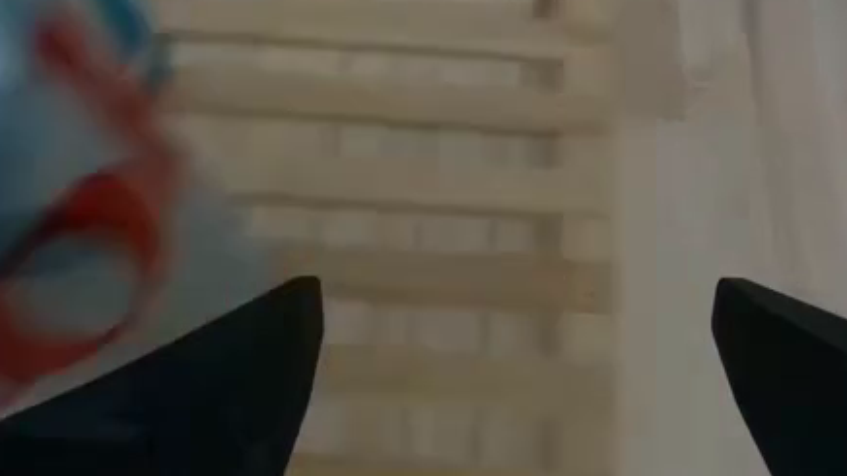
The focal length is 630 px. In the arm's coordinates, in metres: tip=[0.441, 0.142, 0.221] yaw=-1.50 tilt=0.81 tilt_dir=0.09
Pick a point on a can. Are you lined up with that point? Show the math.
Can: at (6, 138)
Going straight down, the gripper lands at: (518, 378)
Offset right in the picture ≈ -0.082 m
Offset up in the picture ≈ 0.020 m
Picture right, in the arm's axes = (cos(yaw), sin(yaw)) = (cos(-1.50), sin(-1.50)) = (0.071, -0.997)
Picture up, in the arm's axes = (-sin(yaw), cos(yaw)) = (0.997, 0.071)
Move = offset right × picture right + offset up × picture up = -0.082 × (0.071, -0.997) + 0.020 × (0.997, 0.071) = (0.014, 0.083) m
New position = tip + move = (0.441, 0.142) + (0.014, 0.083) = (0.455, 0.225) m
Distance to move = √(0.014² + 0.083²) = 0.084 m
Lined up (within 0.02 m)? 0.084 ≥ 0.02, so no
